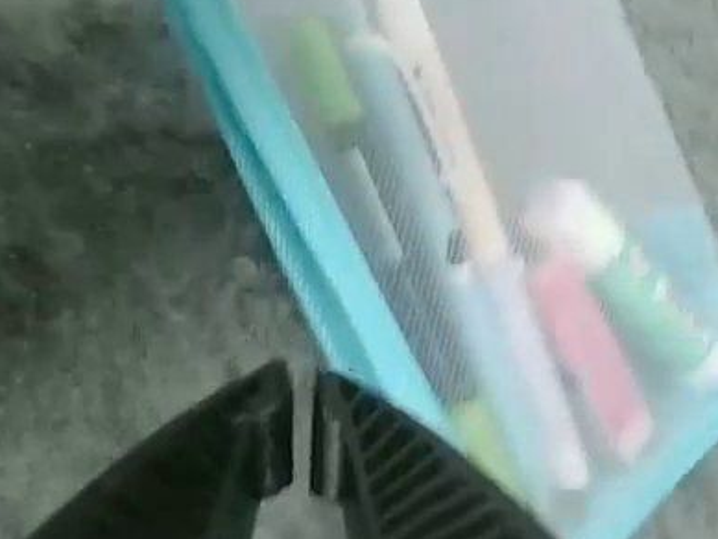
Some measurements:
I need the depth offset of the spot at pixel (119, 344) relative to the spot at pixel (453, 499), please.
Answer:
9.8 cm
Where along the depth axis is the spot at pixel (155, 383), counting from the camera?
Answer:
19.9 cm
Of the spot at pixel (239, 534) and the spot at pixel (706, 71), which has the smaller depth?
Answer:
the spot at pixel (239, 534)
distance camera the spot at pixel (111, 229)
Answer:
20.8 cm
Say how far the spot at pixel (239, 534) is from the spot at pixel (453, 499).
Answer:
2.7 cm
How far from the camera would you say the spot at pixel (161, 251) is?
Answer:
21.1 cm
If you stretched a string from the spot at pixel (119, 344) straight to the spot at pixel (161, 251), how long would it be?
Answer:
2.6 cm
